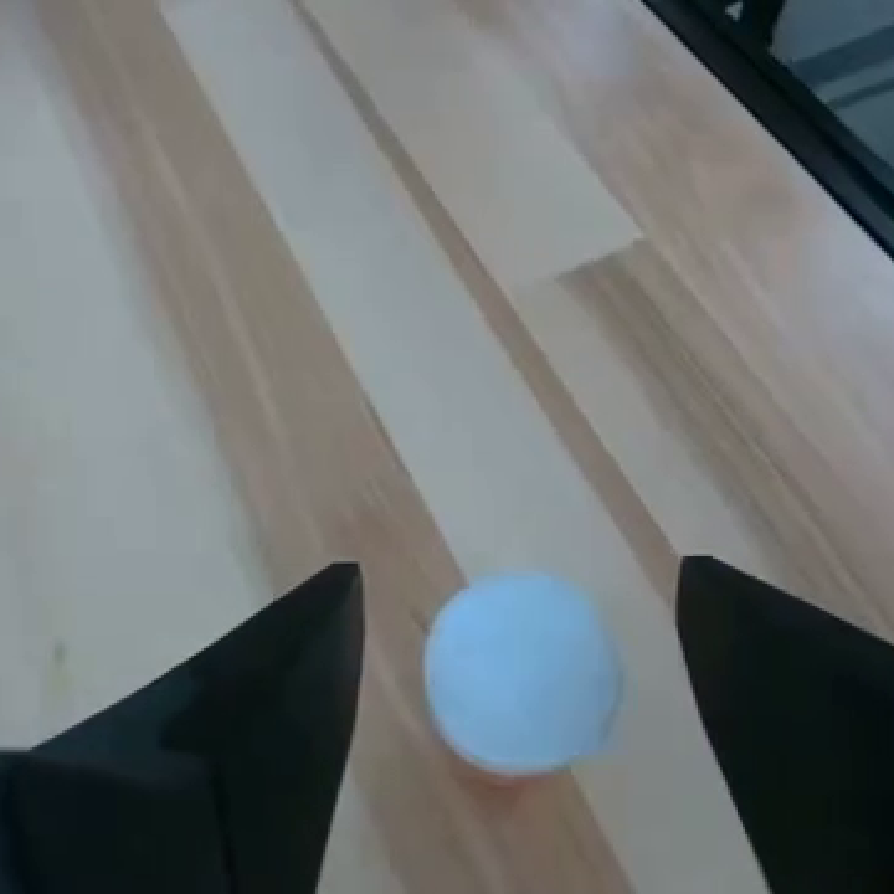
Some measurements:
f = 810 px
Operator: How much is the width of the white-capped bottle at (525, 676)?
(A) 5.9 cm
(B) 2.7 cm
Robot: B
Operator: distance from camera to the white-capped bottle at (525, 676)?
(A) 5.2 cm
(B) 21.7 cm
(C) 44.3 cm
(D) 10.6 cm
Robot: D
